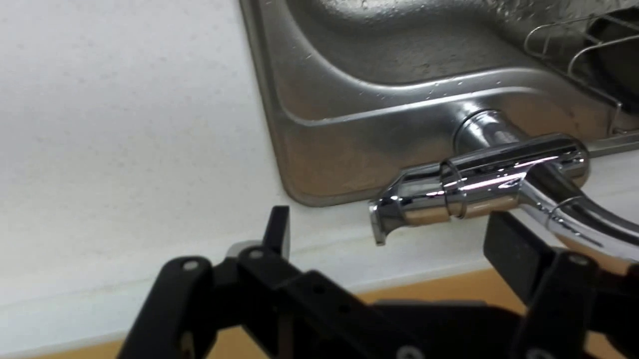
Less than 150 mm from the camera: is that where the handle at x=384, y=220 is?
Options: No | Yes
No
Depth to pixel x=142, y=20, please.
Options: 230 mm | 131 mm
230 mm
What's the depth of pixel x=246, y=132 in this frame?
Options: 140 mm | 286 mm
286 mm
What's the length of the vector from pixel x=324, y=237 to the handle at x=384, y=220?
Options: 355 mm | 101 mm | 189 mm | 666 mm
101 mm
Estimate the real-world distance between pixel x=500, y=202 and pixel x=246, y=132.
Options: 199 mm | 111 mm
199 mm
